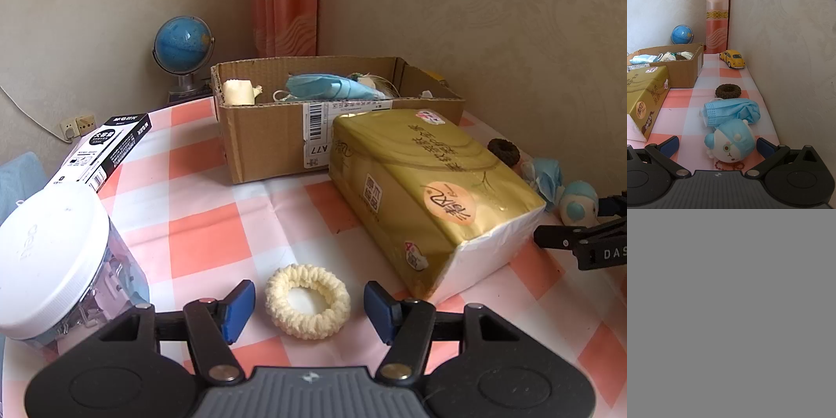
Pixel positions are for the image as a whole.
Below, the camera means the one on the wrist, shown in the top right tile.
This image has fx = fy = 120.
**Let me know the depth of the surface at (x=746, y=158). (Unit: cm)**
13.7

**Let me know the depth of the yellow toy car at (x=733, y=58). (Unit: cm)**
32.3

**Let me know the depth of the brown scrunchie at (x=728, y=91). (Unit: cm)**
22.4

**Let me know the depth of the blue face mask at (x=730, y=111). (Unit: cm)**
15.4

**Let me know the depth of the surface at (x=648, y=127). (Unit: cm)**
13.8

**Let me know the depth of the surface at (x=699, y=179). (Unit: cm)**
4.9

